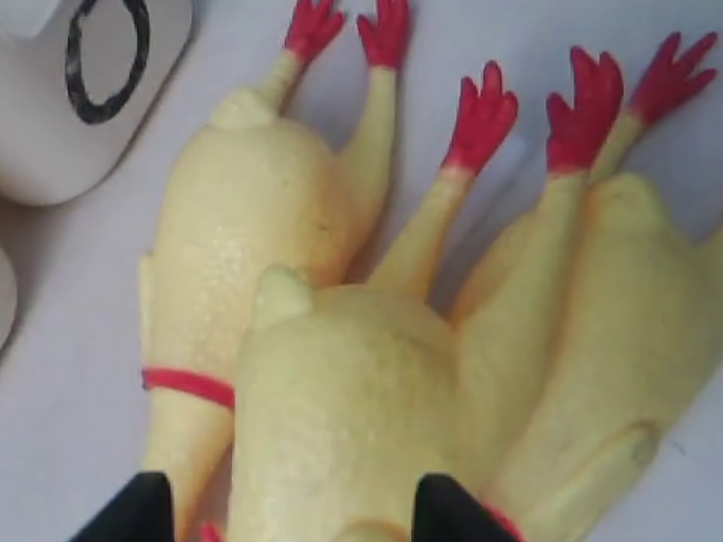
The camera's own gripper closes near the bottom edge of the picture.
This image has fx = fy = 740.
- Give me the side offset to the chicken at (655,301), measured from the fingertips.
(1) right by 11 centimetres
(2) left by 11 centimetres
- (1)
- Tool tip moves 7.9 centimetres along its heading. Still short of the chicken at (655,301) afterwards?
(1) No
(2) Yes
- (2)
